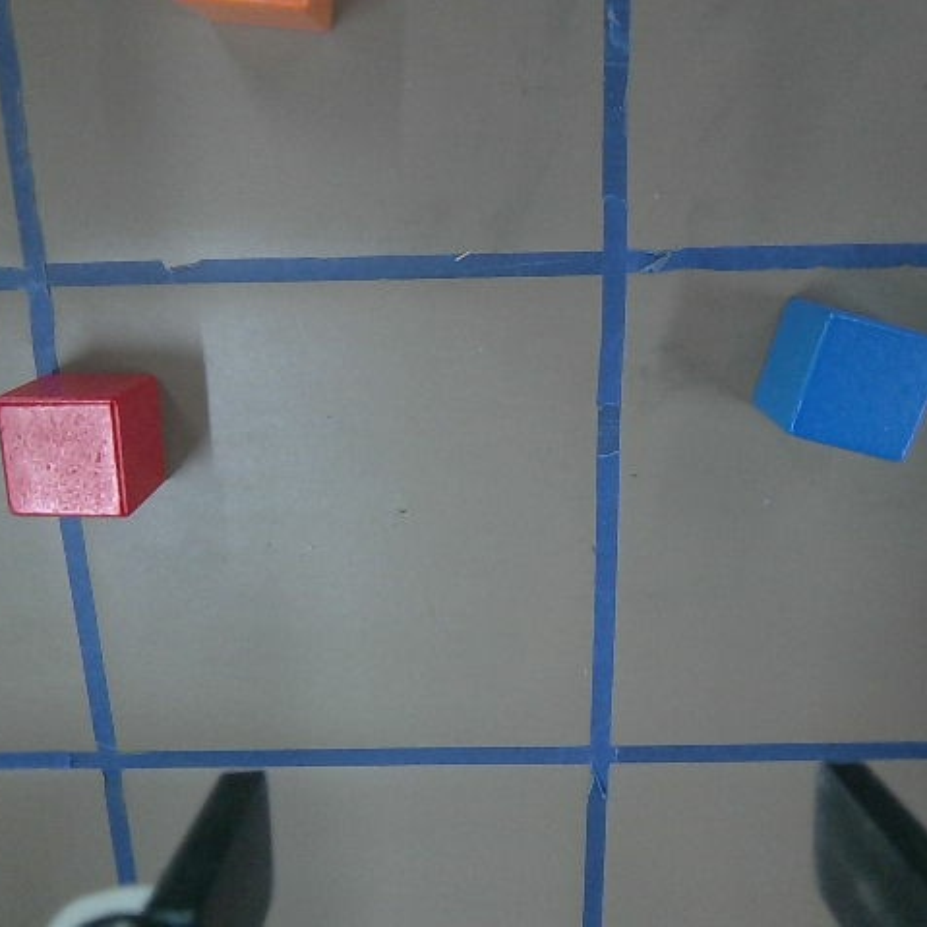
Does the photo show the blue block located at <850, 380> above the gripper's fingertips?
Yes.
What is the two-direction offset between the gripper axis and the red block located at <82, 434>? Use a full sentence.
The in-plane displacement from the gripper axis to the red block located at <82, 434> amounts to 16.4 centimeters left and 4.7 centimeters up.
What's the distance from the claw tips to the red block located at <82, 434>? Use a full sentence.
The Euclidean distance from the gripper fingertips to the red block located at <82, 434> is 26.0 centimeters.
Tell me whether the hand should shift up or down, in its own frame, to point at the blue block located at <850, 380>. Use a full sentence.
In the gripper's own frame, the vertical direction toward the blue block located at <850, 380> is up.
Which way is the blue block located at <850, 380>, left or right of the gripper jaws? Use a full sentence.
To grasp the blue block located at <850, 380>, the jaws have to slide right.
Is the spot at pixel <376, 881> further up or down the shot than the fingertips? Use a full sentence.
In the shot, the spot at pixel <376, 881> appears further down.
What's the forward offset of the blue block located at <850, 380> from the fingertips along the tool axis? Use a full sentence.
The remaining forward travel before the fingers are even with the blue block located at <850, 380> is 18.7 centimeters.
